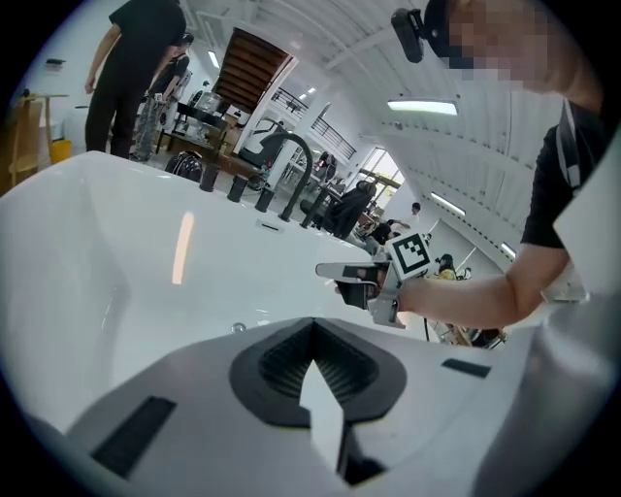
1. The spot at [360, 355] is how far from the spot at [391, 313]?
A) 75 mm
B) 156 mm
B) 156 mm
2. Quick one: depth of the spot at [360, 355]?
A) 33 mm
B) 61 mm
B) 61 mm
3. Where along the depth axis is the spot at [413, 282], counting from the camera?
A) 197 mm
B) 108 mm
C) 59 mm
A) 197 mm
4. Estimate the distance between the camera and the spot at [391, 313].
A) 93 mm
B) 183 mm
B) 183 mm
